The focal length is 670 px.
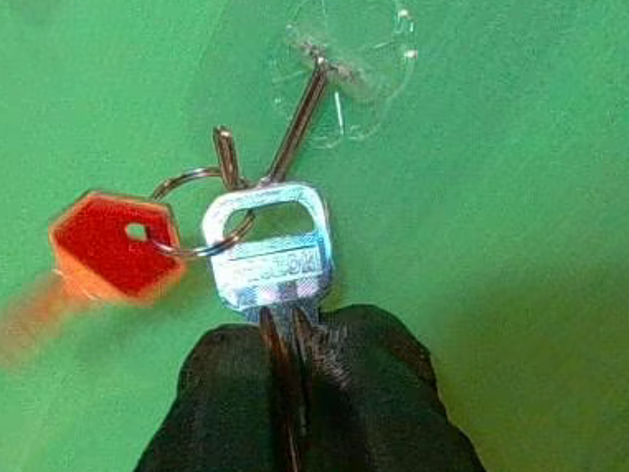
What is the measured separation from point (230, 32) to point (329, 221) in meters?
0.039

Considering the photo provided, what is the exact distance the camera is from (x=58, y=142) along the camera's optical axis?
149mm

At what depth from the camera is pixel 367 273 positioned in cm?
10.5

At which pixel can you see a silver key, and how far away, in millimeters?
(268, 263), 107 millimeters

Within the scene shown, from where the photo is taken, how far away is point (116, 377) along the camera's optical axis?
0.461 ft

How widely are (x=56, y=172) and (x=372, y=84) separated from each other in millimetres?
83

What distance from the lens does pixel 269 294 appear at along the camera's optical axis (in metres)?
0.107

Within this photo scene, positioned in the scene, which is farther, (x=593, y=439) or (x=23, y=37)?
(x=23, y=37)

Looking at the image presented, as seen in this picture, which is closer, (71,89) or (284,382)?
(284,382)

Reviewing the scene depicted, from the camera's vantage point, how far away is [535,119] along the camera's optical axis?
0.090m

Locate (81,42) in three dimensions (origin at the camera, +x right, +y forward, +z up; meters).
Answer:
(-0.051, 0.143, 0.042)

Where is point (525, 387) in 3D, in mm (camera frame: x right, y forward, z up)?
(28, 94, -21)

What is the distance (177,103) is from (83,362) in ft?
0.210

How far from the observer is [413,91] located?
10.0 centimetres

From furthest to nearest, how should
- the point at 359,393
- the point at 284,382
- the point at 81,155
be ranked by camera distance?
the point at 81,155, the point at 284,382, the point at 359,393

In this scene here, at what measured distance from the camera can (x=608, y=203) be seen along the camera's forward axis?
8.6 centimetres

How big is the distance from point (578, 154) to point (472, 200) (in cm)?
1.4

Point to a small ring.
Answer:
[187,217]

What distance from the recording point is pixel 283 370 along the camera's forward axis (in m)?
0.103

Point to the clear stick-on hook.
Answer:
(321, 86)
